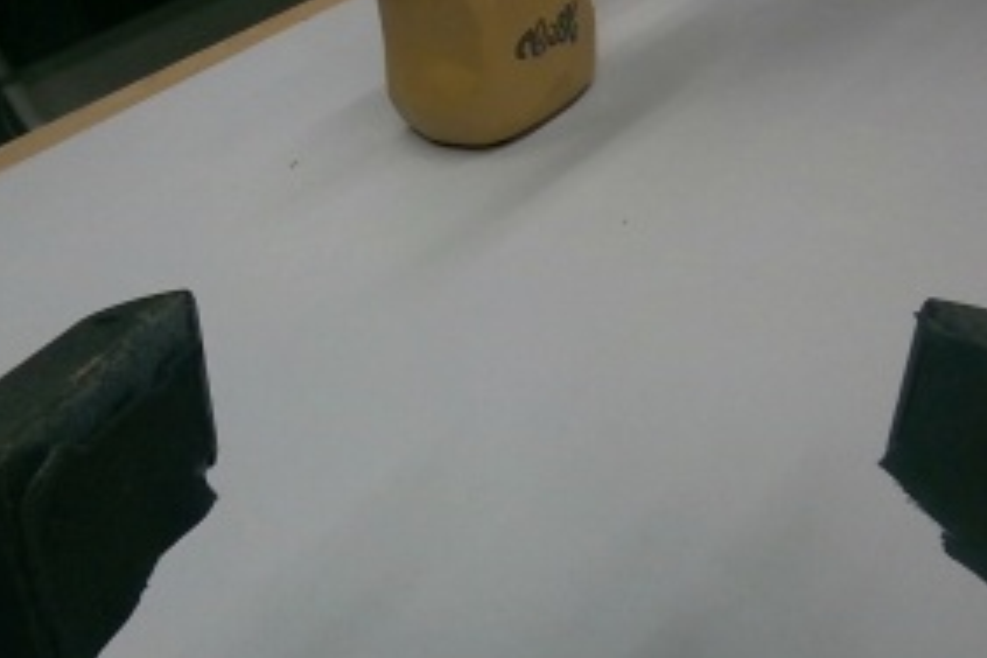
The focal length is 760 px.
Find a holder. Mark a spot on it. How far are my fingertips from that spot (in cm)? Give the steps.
Where the fingertips would meet: at (564, 374), depth: about 11.2 cm
Holder: at (484, 36), depth: about 25.6 cm
Forward = object depth - fingertip depth = 25.6 - 11.2 = 14.4 cm
Right of the fingertips: about -1.4 cm
Down from the fingertips: about -11.2 cm
Total distance = sqrt(forward^2 + right^2 + down^2) = sqrt(14.4^2 + (-1.4)^2 + (-11.2)^2) = 18.3 cm
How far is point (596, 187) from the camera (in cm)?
25.4
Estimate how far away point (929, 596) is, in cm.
13.6
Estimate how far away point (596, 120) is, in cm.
28.7
